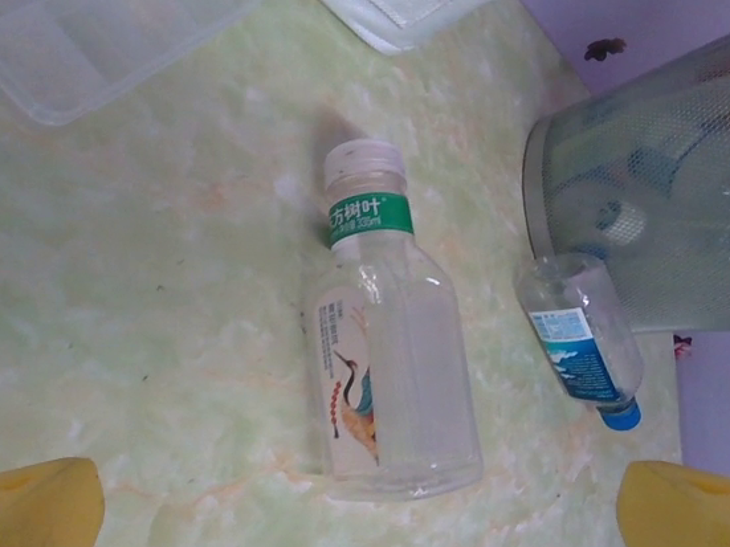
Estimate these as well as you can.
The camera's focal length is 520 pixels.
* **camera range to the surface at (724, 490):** 76 mm
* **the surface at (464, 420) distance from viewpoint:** 221 mm
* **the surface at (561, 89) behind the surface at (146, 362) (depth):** 347 mm
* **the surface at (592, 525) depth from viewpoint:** 429 mm
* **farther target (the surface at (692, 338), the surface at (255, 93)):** The surface at (692, 338)
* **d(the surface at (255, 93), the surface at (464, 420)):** 178 mm
